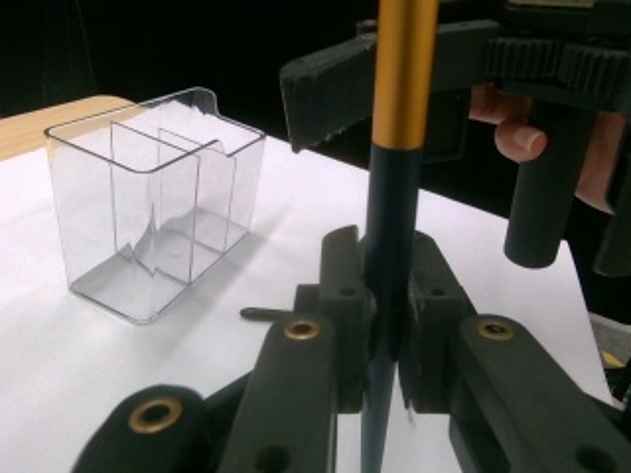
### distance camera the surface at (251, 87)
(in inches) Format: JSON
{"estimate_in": 38.8}

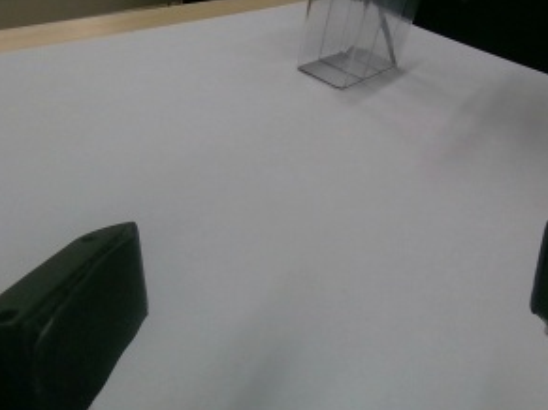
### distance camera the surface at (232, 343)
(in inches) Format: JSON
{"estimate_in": 7.1}

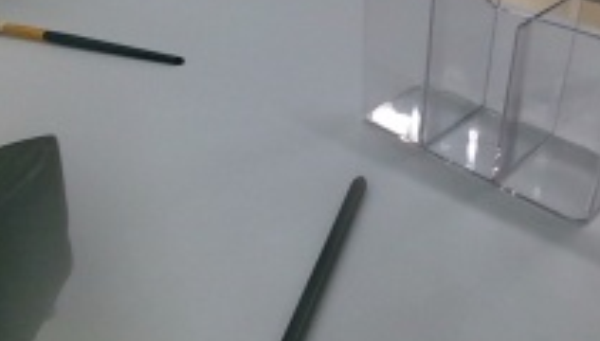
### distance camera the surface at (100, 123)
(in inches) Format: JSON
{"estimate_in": 13.4}

